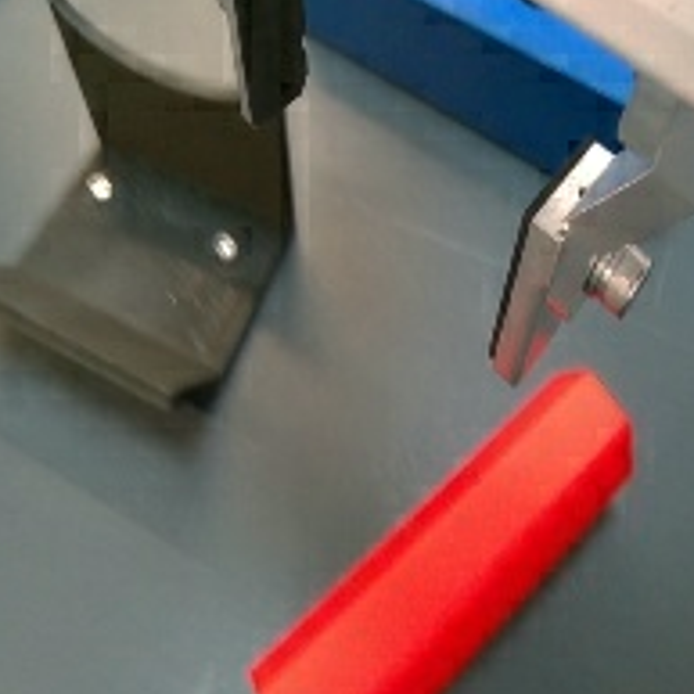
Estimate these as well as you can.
The picture puts point x=52, y=613 at a depth of 8.7 in.
The picture puts point x=134, y=677 at a depth of 8.3 in.
A string stretched from point x=188, y=656 to point x=526, y=433 would measure 5.5 in.
Measured in 3D, the distance from point x=134, y=677 to point x=124, y=174 is 7.4 in.
Along the camera's viewing axis, point x=124, y=174 is 11.8 in out.
